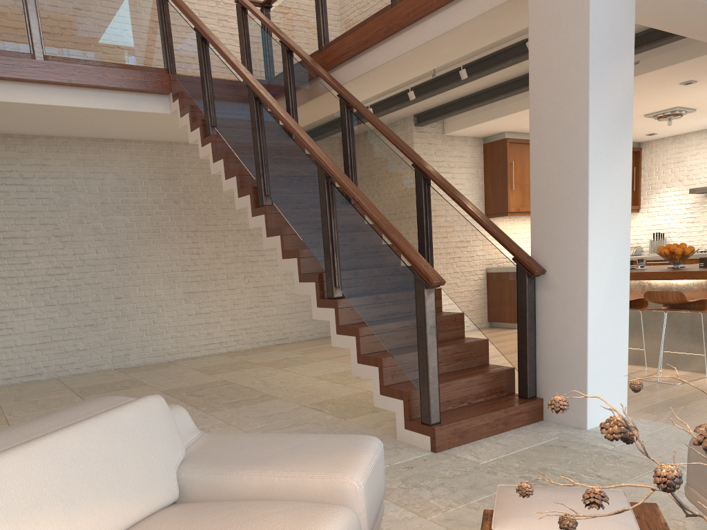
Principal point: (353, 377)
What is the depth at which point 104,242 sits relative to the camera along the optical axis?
24.9 ft

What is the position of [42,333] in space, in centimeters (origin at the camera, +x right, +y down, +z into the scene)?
(-378, -53, 731)

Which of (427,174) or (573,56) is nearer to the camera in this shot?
(573,56)

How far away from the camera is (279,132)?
15.4 feet

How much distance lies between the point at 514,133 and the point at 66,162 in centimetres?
597

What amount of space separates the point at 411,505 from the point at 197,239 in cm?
634

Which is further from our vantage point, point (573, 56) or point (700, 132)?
point (700, 132)

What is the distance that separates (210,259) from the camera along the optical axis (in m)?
8.37

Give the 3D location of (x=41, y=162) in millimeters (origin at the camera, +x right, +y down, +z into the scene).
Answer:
(-3672, -2529, 7090)

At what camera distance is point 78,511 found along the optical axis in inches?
68.5

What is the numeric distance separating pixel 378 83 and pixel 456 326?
2815 mm

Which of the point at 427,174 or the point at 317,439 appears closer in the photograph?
the point at 317,439

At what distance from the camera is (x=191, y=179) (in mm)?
8091

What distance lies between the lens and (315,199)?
4.44m

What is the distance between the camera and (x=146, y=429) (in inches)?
83.3

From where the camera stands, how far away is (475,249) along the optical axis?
14.5 ft

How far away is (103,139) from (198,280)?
2059mm

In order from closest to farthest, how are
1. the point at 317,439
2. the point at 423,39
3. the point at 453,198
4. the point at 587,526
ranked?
the point at 587,526, the point at 317,439, the point at 453,198, the point at 423,39

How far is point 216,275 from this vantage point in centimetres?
844

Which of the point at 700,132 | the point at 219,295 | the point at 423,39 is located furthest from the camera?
the point at 700,132

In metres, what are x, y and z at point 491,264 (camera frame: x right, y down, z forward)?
(0.98, -0.80, 4.30)

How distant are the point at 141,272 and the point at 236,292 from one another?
134cm

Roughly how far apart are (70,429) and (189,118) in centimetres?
512
